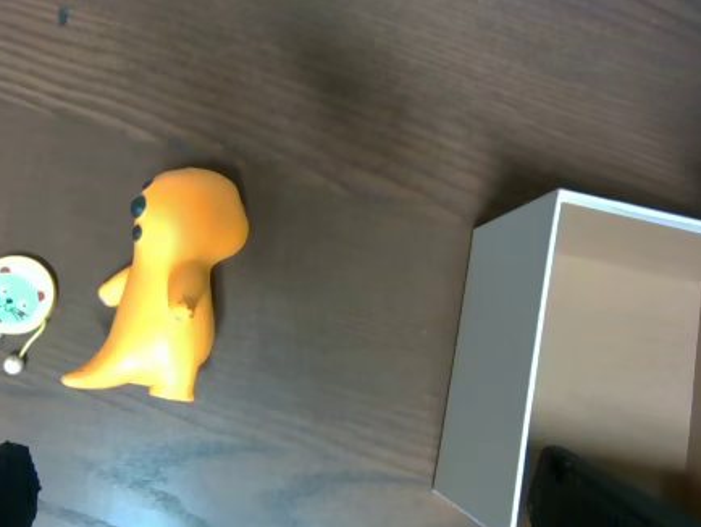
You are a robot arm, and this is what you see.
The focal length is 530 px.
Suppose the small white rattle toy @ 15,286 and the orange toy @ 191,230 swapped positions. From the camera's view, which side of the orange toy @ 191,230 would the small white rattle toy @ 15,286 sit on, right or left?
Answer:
right
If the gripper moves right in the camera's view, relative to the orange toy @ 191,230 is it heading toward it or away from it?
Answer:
away from it
